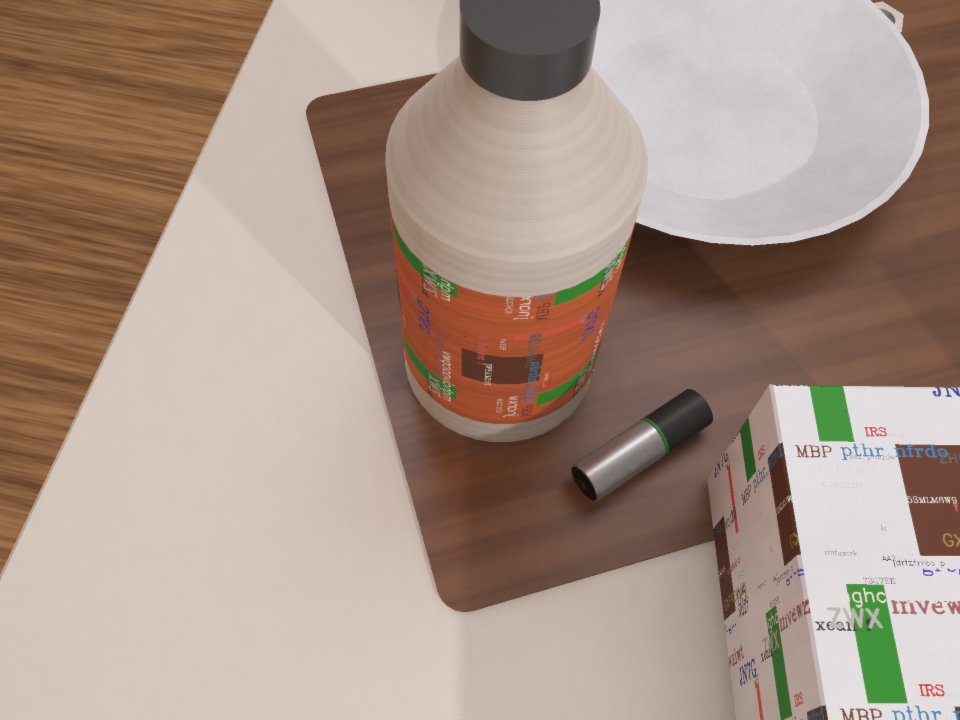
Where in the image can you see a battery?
[641, 444]

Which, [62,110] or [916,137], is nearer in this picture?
[916,137]

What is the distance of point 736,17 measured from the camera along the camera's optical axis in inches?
16.08

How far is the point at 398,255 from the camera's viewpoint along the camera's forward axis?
10.12 inches

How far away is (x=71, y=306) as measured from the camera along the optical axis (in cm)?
108.4

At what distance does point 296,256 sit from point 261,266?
0.045 ft

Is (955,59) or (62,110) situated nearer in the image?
(955,59)

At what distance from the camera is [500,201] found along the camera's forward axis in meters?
0.216

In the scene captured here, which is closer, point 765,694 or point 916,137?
point 765,694

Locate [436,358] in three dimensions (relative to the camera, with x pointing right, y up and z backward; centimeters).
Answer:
(-1.3, 0.0, -28.0)

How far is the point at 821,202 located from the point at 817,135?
0.045 metres

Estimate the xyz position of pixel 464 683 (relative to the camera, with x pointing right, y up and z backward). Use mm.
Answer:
(-5, -98, -281)

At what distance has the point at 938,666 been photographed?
0.707ft

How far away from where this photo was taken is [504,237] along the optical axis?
0.722 ft

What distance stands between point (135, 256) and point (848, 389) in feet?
3.343

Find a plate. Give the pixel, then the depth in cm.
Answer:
(764, 112), 38.7 cm

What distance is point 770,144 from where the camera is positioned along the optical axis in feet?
1.243

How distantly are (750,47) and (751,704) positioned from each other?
277mm

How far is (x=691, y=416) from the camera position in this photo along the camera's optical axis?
0.309 m
